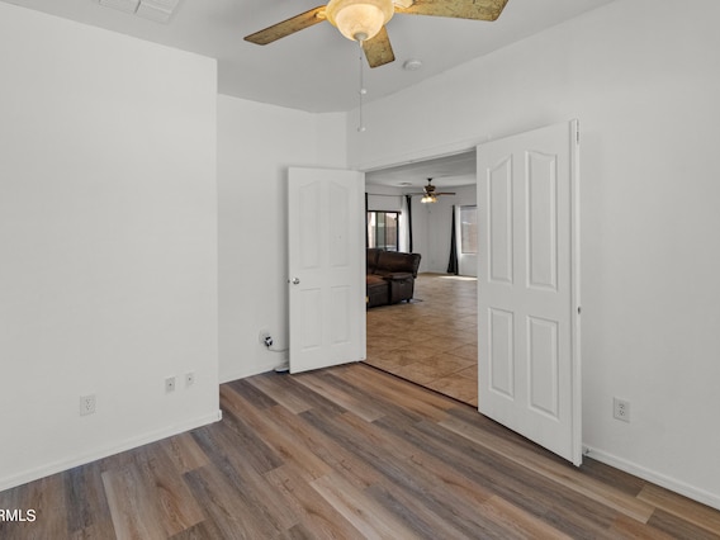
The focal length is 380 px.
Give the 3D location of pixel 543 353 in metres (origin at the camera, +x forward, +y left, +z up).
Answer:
(2.43, -1.16, -0.53)

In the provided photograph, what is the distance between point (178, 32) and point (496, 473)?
11.0ft

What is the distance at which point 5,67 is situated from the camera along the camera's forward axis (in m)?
2.07

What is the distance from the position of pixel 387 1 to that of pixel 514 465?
2.48 m

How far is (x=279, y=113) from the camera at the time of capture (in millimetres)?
3800

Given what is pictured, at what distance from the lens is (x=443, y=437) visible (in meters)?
2.58

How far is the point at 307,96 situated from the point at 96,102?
1.76m

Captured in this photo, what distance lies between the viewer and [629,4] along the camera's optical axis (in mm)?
2143

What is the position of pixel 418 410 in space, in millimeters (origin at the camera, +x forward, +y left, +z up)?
(3002, -460, -1103)

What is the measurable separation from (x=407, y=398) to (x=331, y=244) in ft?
5.54

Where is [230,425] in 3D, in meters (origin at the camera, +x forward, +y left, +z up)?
(2.77, 0.96, -1.14)

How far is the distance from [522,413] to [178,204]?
2.79 metres

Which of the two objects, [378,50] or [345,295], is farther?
[345,295]

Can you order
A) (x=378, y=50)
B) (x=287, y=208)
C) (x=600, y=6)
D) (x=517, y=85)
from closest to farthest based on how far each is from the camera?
1. (x=378, y=50)
2. (x=600, y=6)
3. (x=517, y=85)
4. (x=287, y=208)

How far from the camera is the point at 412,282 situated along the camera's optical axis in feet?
25.5

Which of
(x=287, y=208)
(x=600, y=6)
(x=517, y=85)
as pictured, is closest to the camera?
(x=600, y=6)

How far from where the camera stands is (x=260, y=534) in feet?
5.74

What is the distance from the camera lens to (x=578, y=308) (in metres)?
2.22

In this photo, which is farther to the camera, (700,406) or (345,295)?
(345,295)

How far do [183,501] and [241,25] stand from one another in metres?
2.78

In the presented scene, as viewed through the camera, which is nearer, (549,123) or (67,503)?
(67,503)

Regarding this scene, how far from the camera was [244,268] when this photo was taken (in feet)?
12.0

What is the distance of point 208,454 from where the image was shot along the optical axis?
2.40 metres
